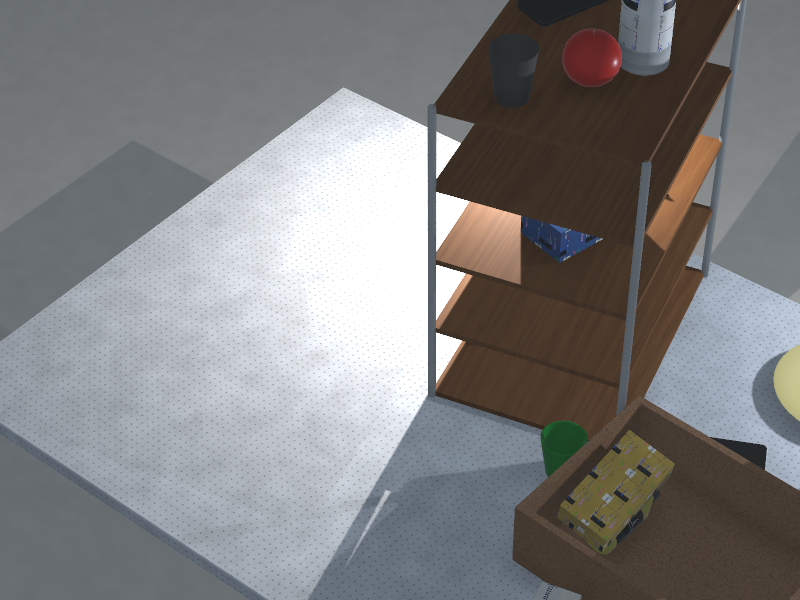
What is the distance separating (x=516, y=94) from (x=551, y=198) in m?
0.180

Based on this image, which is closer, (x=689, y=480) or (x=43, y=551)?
(x=689, y=480)

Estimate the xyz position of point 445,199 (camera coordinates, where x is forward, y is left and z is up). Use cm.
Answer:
(332.6, -8.3, 18.4)

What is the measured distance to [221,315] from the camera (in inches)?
122.35

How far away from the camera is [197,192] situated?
4.662 metres

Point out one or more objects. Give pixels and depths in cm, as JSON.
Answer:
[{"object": "box", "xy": [615, 491], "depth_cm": 267.6}]

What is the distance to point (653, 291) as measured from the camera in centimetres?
291.4

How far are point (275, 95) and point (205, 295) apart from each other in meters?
1.897

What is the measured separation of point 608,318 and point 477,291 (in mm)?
215

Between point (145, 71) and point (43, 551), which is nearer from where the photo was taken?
point (43, 551)

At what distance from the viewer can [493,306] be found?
2892 mm

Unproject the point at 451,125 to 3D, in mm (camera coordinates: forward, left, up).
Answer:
(4855, -137, 466)

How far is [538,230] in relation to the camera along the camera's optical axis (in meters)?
2.758

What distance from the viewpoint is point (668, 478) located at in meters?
2.824

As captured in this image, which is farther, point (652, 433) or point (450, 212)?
point (450, 212)

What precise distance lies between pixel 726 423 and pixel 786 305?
0.307 m

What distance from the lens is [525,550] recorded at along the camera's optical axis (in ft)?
8.775

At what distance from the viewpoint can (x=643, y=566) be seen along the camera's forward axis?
2698 mm
